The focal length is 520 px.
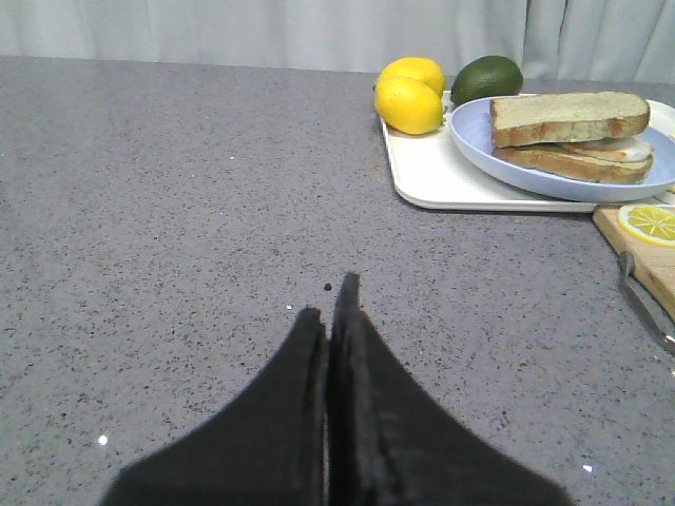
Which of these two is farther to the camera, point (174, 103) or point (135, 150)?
point (174, 103)

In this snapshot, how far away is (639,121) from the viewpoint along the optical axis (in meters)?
0.474

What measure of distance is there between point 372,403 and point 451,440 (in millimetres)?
14

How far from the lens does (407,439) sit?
6.9 cm

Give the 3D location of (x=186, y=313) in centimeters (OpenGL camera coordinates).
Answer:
(-10.1, -5.6, -34.5)

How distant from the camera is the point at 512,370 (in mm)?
319

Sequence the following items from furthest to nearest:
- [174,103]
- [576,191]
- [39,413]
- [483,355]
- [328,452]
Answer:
[174,103] > [576,191] > [483,355] > [39,413] > [328,452]

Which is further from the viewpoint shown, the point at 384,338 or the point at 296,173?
the point at 296,173

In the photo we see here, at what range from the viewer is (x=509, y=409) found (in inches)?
11.65

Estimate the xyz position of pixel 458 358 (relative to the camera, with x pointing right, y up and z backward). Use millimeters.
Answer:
(75, -81, -324)

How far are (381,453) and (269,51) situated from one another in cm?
74.0

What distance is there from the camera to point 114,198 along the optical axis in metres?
0.453

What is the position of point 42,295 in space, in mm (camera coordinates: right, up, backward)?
(-200, -45, -353)

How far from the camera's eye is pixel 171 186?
1.561ft

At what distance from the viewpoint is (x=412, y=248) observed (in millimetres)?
415

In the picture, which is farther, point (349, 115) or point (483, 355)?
point (349, 115)

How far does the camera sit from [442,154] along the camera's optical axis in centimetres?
55.4

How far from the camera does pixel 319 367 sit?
3.96 inches

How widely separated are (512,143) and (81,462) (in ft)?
1.386

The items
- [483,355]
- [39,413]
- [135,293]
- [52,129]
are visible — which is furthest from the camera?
[52,129]

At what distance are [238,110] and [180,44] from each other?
184 mm

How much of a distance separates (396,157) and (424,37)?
0.289 metres

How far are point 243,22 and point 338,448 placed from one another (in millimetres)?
716
